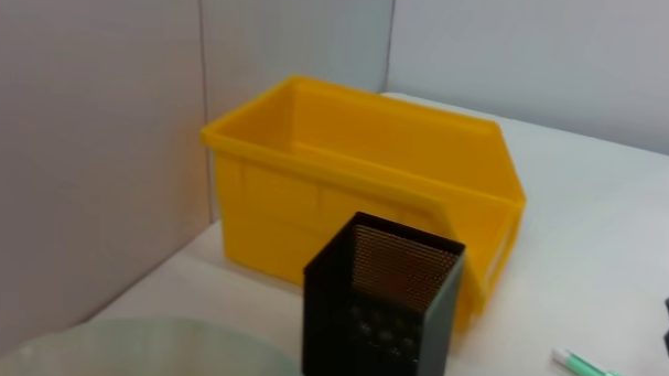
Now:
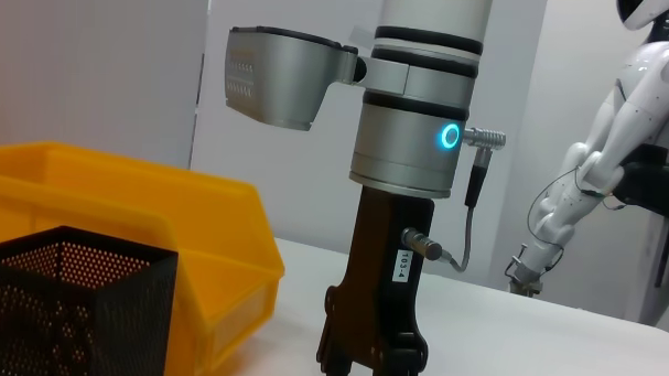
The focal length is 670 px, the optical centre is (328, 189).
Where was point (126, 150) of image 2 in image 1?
[339, 45]
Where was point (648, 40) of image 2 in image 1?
out of view
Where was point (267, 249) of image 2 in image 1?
[509, 182]
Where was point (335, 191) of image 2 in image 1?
[544, 62]
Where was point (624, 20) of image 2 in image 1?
out of view
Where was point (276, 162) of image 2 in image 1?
[480, 34]
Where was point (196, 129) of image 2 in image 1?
[396, 3]
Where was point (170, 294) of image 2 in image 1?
[460, 280]
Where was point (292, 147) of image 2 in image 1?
[498, 18]
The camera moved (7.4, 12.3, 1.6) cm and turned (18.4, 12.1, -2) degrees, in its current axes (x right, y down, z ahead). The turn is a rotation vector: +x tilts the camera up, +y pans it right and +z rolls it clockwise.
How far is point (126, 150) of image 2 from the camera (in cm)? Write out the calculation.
Same point in image 1: (339, 45)
Lens distortion: small
With the camera's turn undone = (339, 45) rotated by (-18.4, -12.1, 2) degrees = (197, 261)
Disparity in y = 261 - 150 = 111 px
Pixels from centre = 261 - 189 = 72 px
Depth = (focal length * move down - pixels from centre * move ahead) / disparity = (670 * 12.3 - 72 * 1.6) / 111 = (8241 - 115.2) / 111 = 8125.8 / 111 = 73.2 cm
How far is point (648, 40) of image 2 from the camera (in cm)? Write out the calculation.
Same point in image 1: out of view, so can't triangulate
Estimated depth: about 191.7 cm
